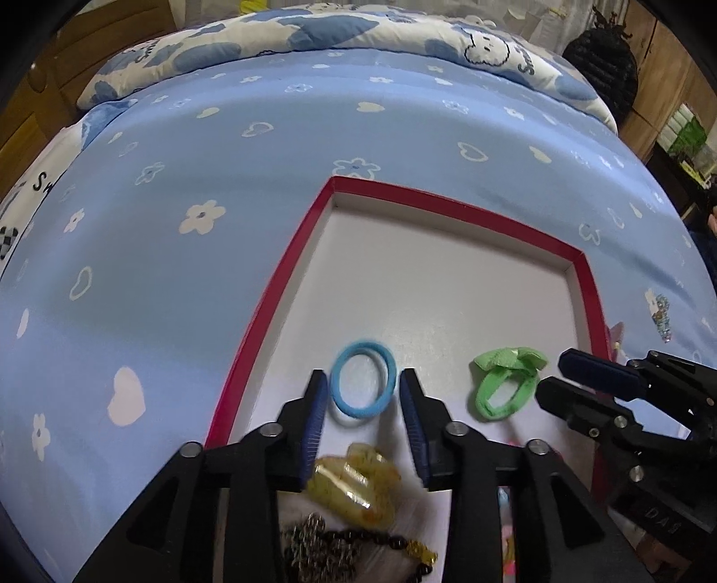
1. The shallow red-rimmed box @ x=278, y=287 and pixel x=166, y=328: distance? A rough figure will do.
86 mm
2. which one closer to camera, the amber hair clip @ x=353, y=489 or the shallow red-rimmed box @ x=278, y=287?
the amber hair clip
3. In terms of distance to the camera, which is greater: the bed @ x=223, y=148 or pixel x=166, y=328?
the bed @ x=223, y=148
4. Is pixel x=582, y=241 further away from the camera than pixel x=362, y=454? (yes/no)
yes
5. Looking at this photo, what's the depth of pixel x=516, y=294? A rough figure will do.
174 mm
6. Find the depth of pixel x=282, y=368. A rough figure will do.
140 mm
7. Depth to pixel x=430, y=95, please. A rough figure will do.
338 mm
8. distance the bed @ x=223, y=148 and the amber hair clip @ x=353, y=489
A rough figure will do.
323 mm
